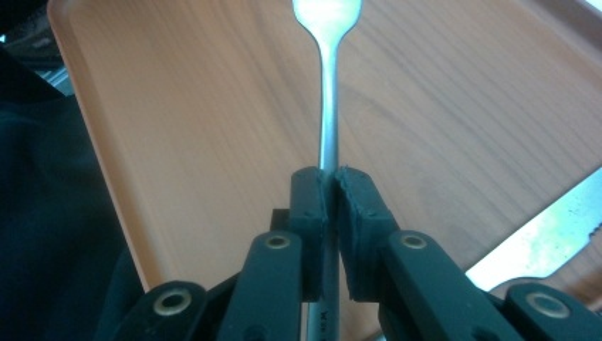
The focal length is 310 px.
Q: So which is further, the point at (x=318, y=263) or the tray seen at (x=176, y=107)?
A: The tray seen at (x=176, y=107).
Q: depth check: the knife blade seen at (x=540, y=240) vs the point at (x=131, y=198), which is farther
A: The point at (x=131, y=198).
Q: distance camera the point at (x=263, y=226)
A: 170 millimetres.
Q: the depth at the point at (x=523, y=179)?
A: 145 millimetres.
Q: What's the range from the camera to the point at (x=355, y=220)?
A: 79 millimetres.
